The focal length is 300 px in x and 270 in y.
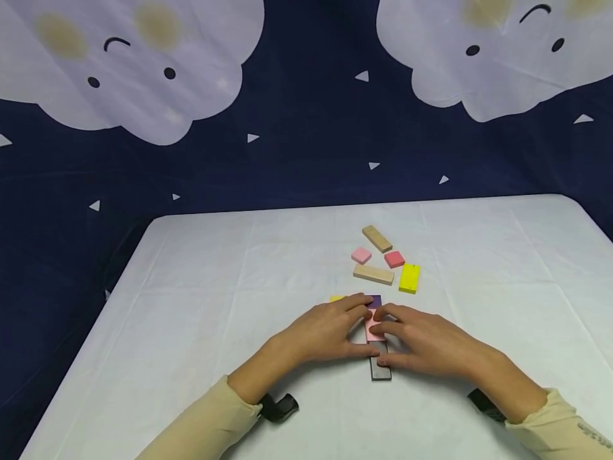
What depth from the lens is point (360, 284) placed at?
1.872 feet

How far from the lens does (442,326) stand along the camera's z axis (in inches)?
16.14

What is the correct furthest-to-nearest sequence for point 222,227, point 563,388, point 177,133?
point 222,227 > point 177,133 > point 563,388

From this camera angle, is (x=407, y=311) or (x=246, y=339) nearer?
(x=407, y=311)

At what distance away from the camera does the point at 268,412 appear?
415 millimetres

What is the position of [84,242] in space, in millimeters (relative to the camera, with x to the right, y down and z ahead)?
(-469, 30, 651)

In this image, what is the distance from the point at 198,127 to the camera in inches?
22.67

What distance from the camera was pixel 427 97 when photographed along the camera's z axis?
0.50 metres

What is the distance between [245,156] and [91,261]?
1.349 feet

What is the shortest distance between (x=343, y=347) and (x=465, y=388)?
0.623 feet

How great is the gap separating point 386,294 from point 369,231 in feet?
0.55

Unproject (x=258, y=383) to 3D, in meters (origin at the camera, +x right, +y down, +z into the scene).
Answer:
(-0.062, 0.220, 0.391)

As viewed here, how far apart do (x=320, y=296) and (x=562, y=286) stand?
43.2cm

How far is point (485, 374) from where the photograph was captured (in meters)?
0.35

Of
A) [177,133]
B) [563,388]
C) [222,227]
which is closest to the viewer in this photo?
[563,388]

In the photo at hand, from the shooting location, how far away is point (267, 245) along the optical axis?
67.5 centimetres

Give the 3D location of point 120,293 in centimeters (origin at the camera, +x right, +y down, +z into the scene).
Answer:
(-37.6, 14.4, 62.2)

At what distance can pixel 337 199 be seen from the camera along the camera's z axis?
741 mm

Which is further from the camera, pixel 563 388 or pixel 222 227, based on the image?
pixel 222 227

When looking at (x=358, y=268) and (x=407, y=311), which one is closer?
(x=407, y=311)

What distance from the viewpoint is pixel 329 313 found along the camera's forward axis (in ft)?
1.48

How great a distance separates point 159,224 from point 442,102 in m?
0.69

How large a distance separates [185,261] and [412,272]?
474 mm
